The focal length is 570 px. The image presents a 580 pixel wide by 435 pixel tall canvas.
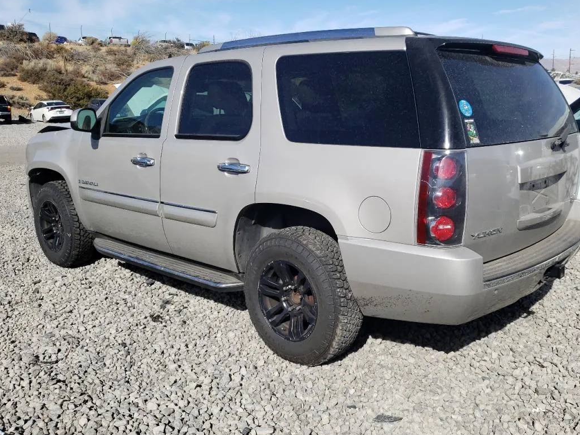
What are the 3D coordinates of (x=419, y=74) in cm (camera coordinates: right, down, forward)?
(70, -77, 302)

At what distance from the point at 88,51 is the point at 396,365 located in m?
57.4

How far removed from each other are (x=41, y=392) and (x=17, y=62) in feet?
166

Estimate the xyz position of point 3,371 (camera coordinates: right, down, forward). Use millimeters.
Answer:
(-1740, 938, 3571)

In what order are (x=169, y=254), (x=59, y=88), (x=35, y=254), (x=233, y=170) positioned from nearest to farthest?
(x=233, y=170)
(x=169, y=254)
(x=35, y=254)
(x=59, y=88)

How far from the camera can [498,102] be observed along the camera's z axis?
3241 mm

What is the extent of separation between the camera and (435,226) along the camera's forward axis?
290cm

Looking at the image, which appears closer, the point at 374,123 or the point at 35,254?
the point at 374,123

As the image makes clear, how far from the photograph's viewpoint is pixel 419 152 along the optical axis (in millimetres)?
2913

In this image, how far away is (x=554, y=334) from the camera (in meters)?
3.97

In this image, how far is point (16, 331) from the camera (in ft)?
13.6

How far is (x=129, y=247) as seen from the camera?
15.9ft

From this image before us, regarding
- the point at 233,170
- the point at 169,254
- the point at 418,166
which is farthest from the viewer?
the point at 169,254

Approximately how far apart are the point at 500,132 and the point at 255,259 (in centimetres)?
167

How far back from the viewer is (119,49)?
2271 inches

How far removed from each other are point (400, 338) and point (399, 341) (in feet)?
0.22

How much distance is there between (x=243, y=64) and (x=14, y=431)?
2546mm

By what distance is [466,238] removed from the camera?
2922mm

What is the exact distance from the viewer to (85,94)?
3944 cm

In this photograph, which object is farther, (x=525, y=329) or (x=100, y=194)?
(x=100, y=194)

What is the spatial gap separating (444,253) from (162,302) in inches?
102

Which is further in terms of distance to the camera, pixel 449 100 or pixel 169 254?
pixel 169 254

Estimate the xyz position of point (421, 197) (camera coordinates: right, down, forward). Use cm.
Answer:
(67, -10, 289)
